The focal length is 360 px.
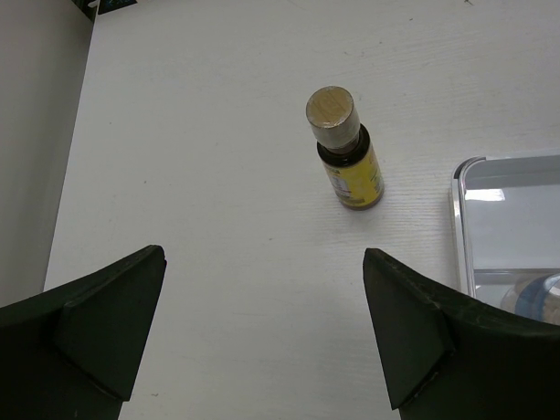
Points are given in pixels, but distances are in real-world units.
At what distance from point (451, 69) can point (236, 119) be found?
228mm

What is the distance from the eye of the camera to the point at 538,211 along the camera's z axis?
285mm

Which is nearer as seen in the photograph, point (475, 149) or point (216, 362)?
point (475, 149)

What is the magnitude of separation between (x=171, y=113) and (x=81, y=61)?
0.254 meters

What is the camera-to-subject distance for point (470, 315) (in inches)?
3.05

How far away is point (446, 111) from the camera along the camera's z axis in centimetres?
33.8

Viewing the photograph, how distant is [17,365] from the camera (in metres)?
0.067

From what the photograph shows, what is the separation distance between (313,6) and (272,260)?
0.299 m

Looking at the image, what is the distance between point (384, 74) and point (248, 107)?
0.150 m

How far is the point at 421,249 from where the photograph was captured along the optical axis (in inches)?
12.32

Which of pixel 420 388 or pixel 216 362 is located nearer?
pixel 420 388

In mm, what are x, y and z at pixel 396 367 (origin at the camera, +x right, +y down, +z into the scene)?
(35, 48, 108)

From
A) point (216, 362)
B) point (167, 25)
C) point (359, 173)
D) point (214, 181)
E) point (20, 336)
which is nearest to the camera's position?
point (20, 336)

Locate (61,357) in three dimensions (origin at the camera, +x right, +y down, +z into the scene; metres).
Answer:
(-0.050, 0.034, 0.080)

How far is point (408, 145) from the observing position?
1.119 ft

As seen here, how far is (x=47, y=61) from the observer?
1.692 feet

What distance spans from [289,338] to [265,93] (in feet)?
0.868

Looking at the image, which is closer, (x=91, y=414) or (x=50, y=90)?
(x=91, y=414)

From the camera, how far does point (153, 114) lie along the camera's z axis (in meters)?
0.457

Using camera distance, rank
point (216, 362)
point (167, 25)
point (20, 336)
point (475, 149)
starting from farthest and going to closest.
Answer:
1. point (167, 25)
2. point (216, 362)
3. point (475, 149)
4. point (20, 336)

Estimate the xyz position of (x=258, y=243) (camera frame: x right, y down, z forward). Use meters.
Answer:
(-0.022, 0.034, 0.364)

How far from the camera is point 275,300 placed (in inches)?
13.47
